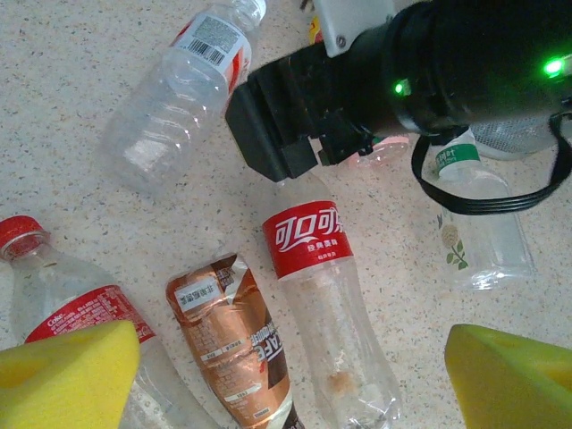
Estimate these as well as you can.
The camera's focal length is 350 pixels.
From the fingertips, the distance to the pink-labelled bottle @ (356,389) comes to 6.8in.
